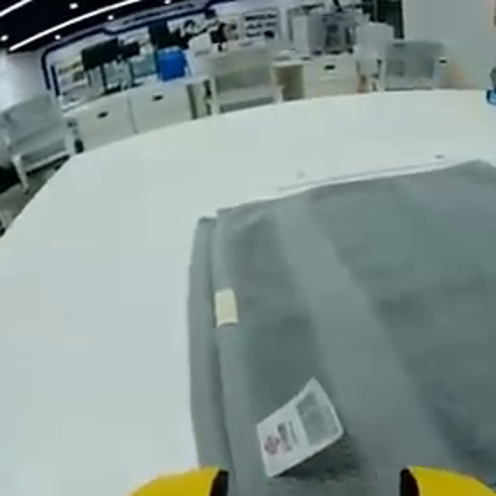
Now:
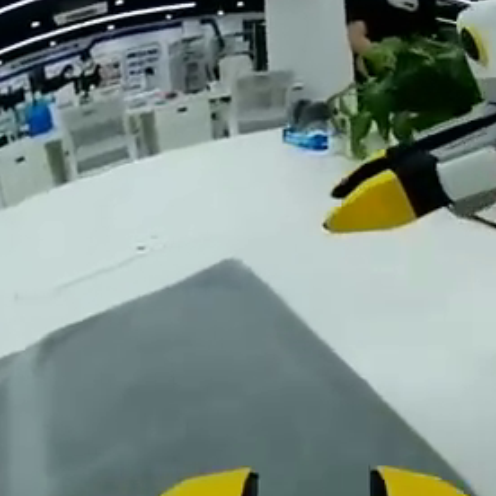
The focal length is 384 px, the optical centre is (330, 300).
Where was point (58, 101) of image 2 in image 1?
[193, 49]
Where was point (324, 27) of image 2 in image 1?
[462, 3]
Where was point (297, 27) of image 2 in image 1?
[434, 1]
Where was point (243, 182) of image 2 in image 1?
[484, 124]
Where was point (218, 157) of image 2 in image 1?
[433, 102]
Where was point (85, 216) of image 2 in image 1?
[328, 127]
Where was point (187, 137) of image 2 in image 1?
[333, 94]
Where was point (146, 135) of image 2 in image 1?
[288, 89]
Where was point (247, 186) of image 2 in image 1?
[491, 127]
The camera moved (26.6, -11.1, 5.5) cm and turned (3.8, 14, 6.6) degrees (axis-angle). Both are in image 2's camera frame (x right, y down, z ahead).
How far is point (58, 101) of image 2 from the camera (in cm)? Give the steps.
In image 1: (193, 49)
Lens distortion: too large to triangulate
Estimated depth: about 225.8 cm
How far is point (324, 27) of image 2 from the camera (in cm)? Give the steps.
In image 1: (462, 3)
Lens distortion: too large to triangulate
Estimated depth: about 256.8 cm
